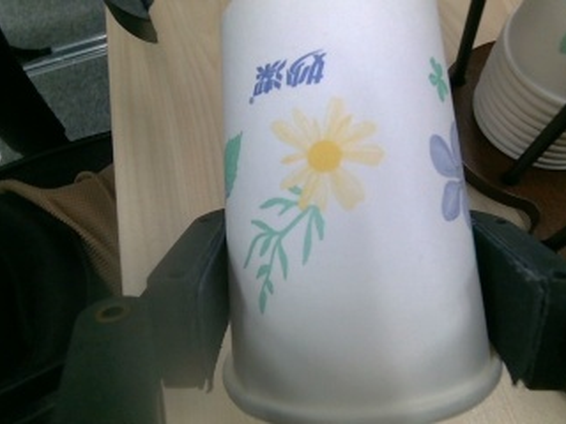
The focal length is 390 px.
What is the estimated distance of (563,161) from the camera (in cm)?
17.1

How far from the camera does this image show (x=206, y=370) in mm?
65

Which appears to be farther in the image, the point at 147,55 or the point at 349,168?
the point at 147,55

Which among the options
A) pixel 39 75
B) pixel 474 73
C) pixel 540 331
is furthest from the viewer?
pixel 39 75

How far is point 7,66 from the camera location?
14.88 inches

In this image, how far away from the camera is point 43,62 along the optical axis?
3.991 feet

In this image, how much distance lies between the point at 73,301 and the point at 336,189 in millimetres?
261

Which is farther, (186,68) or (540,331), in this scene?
(186,68)

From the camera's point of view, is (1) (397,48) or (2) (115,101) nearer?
(1) (397,48)

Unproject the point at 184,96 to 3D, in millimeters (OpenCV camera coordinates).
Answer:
(-60, -72, 245)

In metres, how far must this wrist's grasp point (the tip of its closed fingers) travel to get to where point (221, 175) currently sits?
0.12

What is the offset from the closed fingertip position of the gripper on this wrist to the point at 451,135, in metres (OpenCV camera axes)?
(0.013, -0.020, -0.043)

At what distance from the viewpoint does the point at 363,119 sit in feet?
0.20

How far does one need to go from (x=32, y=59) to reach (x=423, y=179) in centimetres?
146.3

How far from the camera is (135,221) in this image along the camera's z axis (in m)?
0.21

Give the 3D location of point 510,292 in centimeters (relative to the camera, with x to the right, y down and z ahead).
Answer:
(4.0, 1.4, 6.4)

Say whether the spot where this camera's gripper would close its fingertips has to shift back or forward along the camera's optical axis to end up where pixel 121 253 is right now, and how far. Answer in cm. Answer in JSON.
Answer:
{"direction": "forward", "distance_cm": 9.5}

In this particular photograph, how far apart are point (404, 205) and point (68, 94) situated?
1322 mm

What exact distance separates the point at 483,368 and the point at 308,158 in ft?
0.15

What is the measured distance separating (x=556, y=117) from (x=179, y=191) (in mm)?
180

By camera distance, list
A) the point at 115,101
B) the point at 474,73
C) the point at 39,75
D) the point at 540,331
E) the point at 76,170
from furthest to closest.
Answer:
the point at 39,75
the point at 76,170
the point at 115,101
the point at 474,73
the point at 540,331

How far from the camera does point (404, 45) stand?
6.4 cm

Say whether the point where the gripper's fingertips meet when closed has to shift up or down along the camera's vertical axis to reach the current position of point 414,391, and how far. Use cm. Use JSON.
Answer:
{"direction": "down", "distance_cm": 2.0}

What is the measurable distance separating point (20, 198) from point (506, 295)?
0.35 meters

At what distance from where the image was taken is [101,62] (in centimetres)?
120.1

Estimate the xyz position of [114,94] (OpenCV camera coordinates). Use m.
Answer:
(-0.107, -0.075, 0.254)

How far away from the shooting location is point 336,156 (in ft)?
0.20
